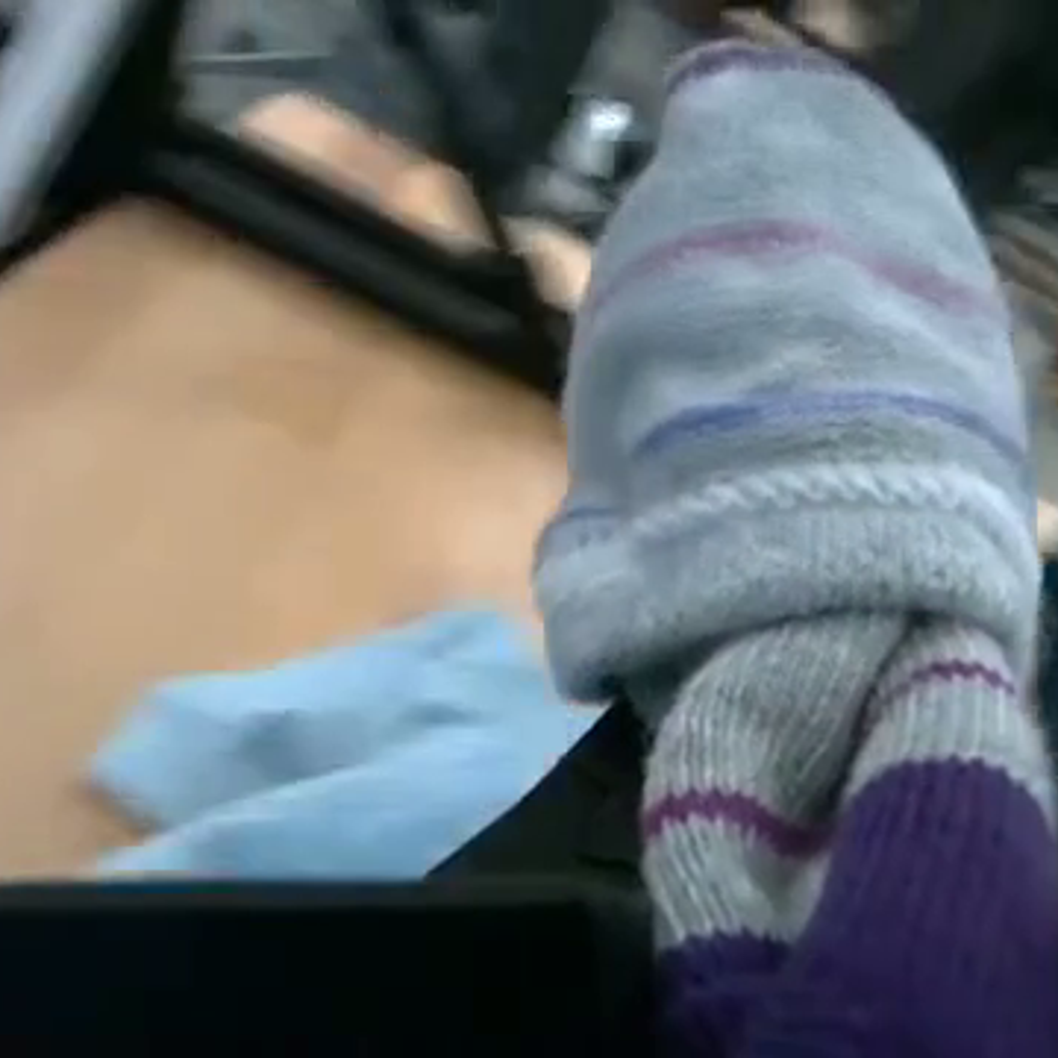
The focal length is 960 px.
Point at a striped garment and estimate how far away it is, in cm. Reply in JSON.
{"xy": [789, 559], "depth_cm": 7.5}
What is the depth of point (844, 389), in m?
0.08
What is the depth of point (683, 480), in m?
0.08
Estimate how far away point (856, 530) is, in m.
0.08
